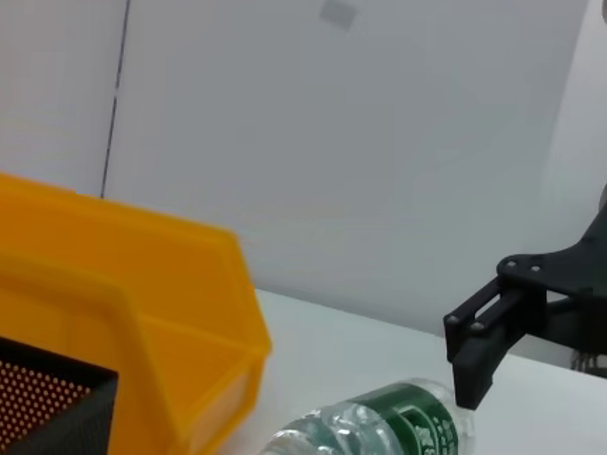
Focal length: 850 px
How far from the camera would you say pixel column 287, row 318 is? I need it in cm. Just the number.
73.2
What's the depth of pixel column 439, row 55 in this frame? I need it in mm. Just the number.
756
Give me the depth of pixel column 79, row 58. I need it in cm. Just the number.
74.0
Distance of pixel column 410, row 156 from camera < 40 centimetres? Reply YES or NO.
NO.
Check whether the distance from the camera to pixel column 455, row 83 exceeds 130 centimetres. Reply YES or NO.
NO.
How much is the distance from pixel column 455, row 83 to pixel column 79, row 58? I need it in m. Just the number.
0.326
